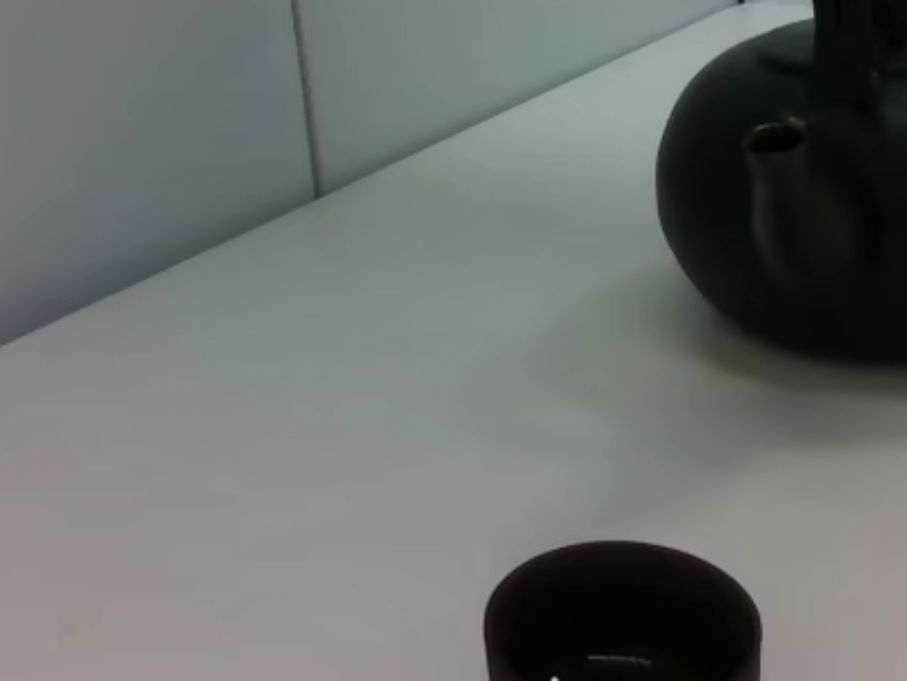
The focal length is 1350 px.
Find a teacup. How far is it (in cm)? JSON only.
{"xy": [621, 633], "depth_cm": 27.8}
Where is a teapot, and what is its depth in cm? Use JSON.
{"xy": [899, 199], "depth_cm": 36.2}
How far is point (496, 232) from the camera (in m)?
0.54
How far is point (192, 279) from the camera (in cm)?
52.4
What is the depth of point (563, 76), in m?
0.73
